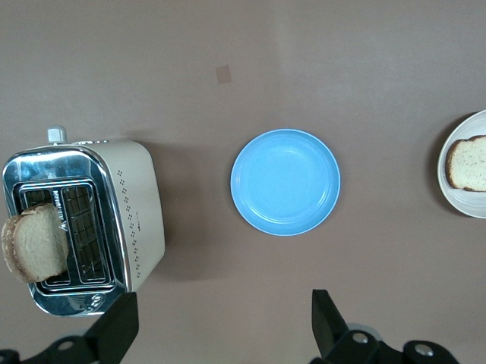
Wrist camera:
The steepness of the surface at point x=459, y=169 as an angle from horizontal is 0°.
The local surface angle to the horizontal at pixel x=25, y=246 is 74°.
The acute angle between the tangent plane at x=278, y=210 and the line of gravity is 89°.
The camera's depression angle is 80°.
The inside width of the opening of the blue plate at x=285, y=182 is 18.4 centimetres.
